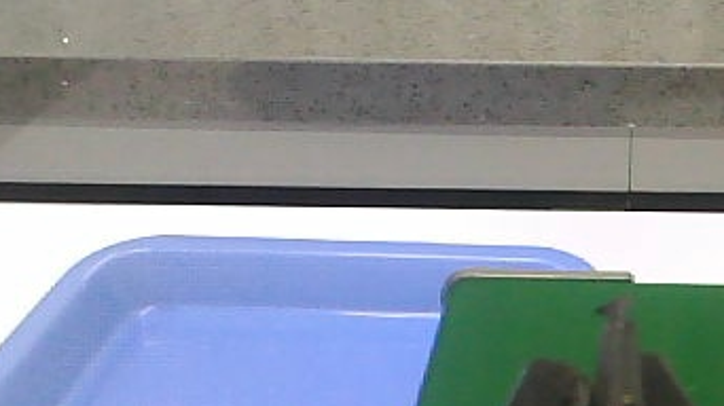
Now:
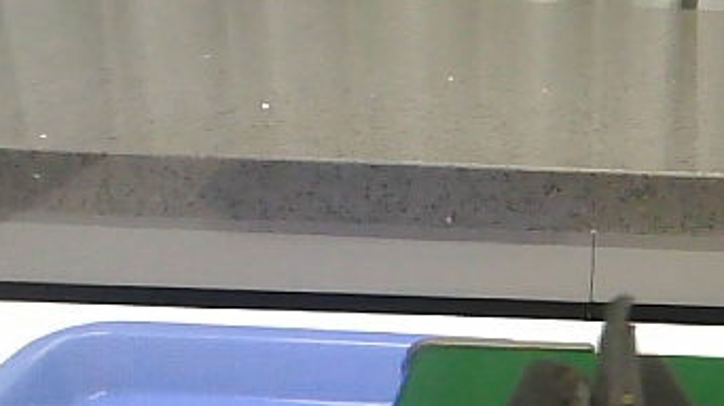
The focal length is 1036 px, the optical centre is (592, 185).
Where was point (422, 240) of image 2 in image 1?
[456, 136]
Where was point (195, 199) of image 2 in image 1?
[225, 102]
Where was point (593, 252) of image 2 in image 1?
[631, 144]
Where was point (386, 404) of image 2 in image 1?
[433, 324]
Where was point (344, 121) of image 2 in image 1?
[369, 7]
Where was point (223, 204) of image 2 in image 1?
[253, 106]
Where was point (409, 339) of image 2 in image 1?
[448, 250]
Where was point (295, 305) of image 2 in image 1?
[334, 201]
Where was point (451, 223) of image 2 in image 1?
[485, 119]
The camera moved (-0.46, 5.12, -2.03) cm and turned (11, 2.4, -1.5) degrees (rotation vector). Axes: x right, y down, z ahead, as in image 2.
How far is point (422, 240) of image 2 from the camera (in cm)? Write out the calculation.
Match in image 1: (456, 136)
Lens distortion: small
Corrected for the turn = (456, 136) rotated by (-11, -2.4, 1.5) degrees = (409, 332)
Parallax in y = 332 - 240 = 92 px
Pixels from centre = 332 - 185 = 147 px
Depth = (focal length × move down - pixels from centre × move ahead) / parallax = (1036 × 5.12 - 147 × (-2.03)) / 92 = (5304.32 - (-298.41)) / 92 = 5602.73 / 92 = 60.9 cm
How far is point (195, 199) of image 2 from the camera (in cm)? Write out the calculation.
Match in image 1: (225, 102)
Lens distortion: small
Corrected for the turn = (225, 102) rotated by (-11, -2.4, 1.5) degrees = (174, 291)
Parallax in y = 291 - 199 = 92 px
Pixels from centre = 291 - 185 = 106 px
Depth = (focal length × move down - pixels from centre × move ahead) / parallax = (1036 × 5.12 - 106 × (-2.03)) / 92 = (5304.32 - (-215.18)) / 92 = 5519.5 / 92 = 60.0 cm
